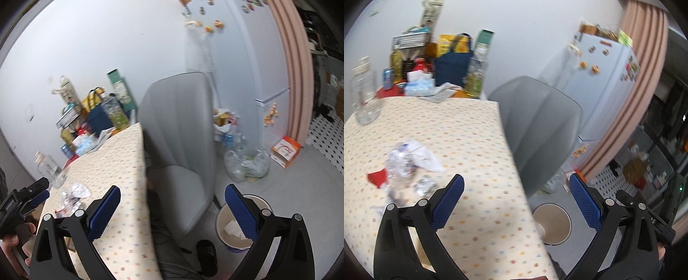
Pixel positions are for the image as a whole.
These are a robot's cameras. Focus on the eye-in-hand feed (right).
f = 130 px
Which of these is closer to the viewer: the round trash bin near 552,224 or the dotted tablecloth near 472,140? That's the dotted tablecloth.
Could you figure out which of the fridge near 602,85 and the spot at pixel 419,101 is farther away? The fridge near 602,85 is the farther one.
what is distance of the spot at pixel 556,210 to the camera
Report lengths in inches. I'd estimate 25.3in.
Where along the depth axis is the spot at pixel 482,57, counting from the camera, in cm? About 48.7cm.
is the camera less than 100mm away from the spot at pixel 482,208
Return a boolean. False
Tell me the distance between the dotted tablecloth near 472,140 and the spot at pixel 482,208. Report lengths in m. Approximately 0.199m.
